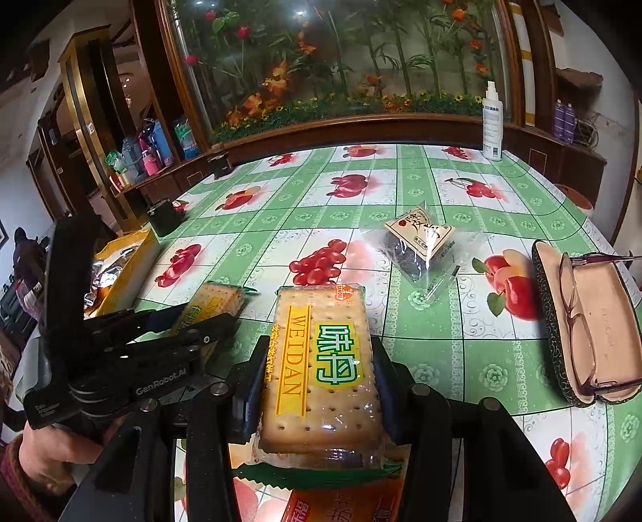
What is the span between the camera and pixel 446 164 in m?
0.373

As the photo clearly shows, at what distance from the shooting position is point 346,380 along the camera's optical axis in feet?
0.295

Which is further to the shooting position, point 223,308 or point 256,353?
point 223,308

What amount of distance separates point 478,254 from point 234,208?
1.222 feet

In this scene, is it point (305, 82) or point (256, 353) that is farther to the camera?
point (305, 82)

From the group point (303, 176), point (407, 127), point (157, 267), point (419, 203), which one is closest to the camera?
point (419, 203)

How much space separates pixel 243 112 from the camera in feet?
3.641

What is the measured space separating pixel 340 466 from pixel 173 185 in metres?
1.665

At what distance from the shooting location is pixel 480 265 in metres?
0.194

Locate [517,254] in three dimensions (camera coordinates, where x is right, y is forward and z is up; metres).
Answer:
(0.206, 0.191, 0.023)

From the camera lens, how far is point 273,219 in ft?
1.090

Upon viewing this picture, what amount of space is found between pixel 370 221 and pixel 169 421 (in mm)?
271

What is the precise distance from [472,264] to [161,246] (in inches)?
17.97

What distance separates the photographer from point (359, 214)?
11.70 inches

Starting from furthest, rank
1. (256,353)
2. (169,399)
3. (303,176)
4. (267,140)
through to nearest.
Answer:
(267,140), (303,176), (169,399), (256,353)

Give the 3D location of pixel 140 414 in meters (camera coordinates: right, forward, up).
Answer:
(-0.057, 0.056, -0.045)

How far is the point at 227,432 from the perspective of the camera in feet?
0.207

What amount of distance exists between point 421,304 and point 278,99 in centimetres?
130.8

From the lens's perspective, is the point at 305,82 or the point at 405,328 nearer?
the point at 405,328

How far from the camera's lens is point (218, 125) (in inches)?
47.58

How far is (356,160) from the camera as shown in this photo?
450mm

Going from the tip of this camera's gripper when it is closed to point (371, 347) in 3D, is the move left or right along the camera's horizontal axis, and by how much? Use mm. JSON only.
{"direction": "right", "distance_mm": 23}

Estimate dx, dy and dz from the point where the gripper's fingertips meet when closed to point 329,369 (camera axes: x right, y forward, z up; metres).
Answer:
(0.004, -0.035, 0.000)

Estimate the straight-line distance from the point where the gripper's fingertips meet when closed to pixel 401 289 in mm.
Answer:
101

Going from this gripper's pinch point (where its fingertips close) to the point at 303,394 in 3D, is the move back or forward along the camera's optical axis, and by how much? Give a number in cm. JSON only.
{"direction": "back", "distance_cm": 4.3}

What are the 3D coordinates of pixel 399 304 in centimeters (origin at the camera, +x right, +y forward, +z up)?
(6.5, 18.7, -2.2)

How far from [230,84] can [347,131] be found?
0.738 meters
